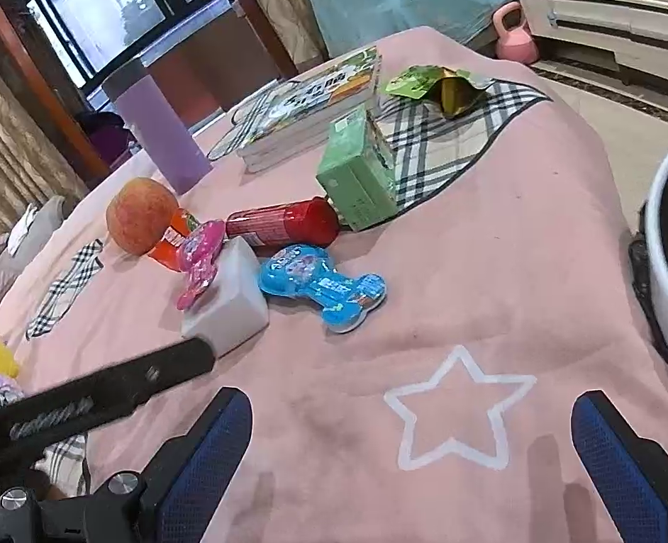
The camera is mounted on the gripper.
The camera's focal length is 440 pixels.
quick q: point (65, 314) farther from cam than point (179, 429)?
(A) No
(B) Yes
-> (B) Yes
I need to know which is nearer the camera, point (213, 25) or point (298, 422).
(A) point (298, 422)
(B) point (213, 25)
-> (A) point (298, 422)
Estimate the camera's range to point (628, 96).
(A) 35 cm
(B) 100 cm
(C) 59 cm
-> (B) 100 cm
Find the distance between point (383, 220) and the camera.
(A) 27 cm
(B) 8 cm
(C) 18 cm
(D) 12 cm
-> (A) 27 cm
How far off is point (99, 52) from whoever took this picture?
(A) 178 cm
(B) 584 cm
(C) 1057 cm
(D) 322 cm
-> (D) 322 cm
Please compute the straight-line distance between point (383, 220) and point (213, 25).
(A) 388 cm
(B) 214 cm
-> (A) 388 cm
